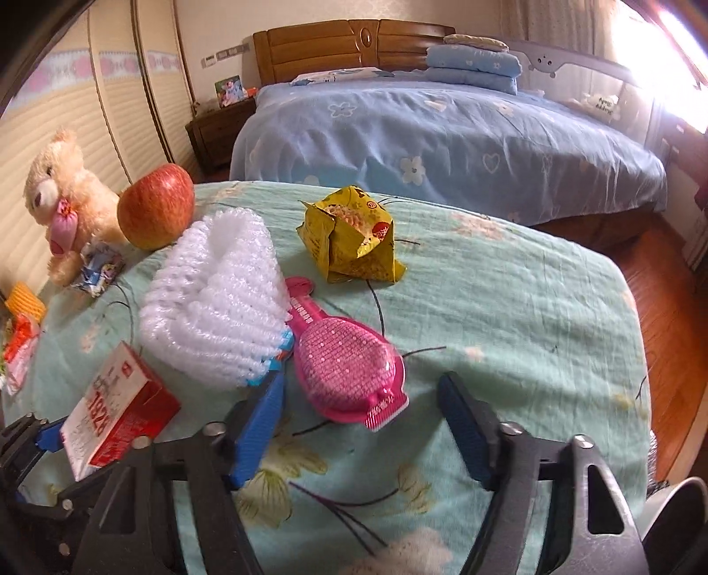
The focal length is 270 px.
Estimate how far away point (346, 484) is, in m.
0.094
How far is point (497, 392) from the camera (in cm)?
11.1
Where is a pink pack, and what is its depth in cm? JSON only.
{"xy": [350, 372], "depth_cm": 11.1}
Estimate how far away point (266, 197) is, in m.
0.249
